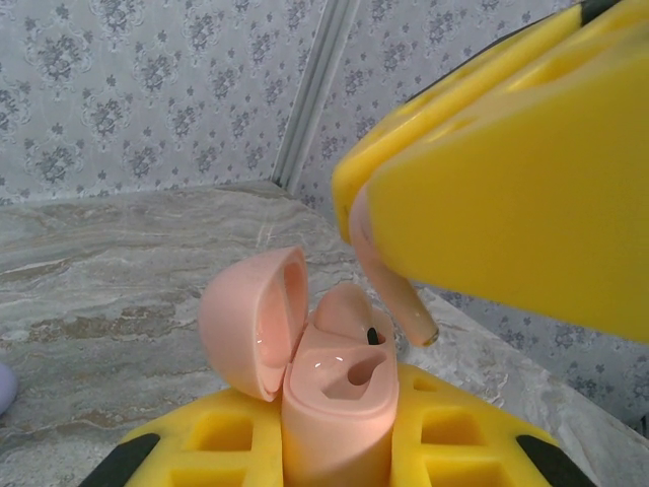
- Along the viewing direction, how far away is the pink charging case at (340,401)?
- roughly 6 centimetres
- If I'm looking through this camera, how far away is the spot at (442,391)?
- roughly 7 centimetres
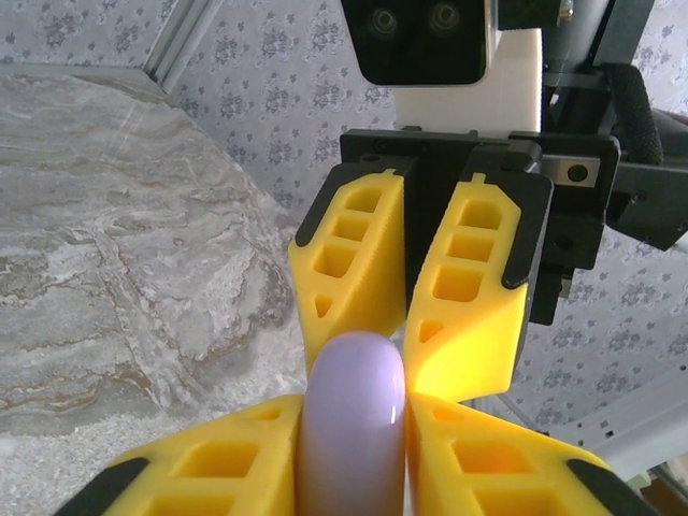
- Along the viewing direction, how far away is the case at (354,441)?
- roughly 7 centimetres
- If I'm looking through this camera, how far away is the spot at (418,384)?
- roughly 9 centimetres
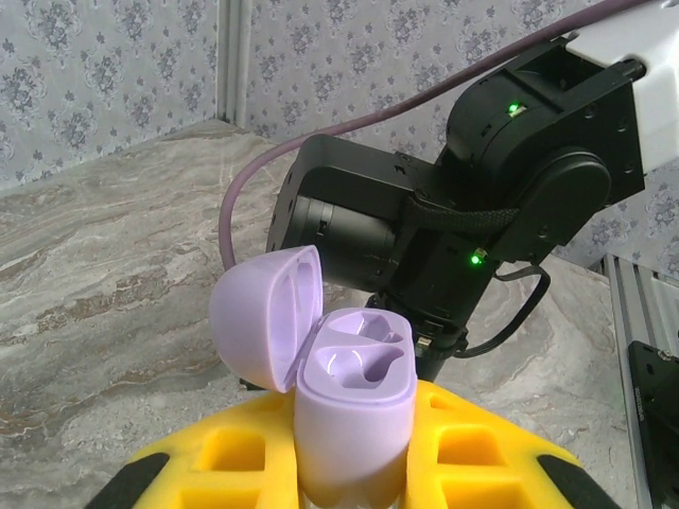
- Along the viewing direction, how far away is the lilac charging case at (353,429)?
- roughly 6 centimetres
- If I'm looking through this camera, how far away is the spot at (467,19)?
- roughly 58 centimetres
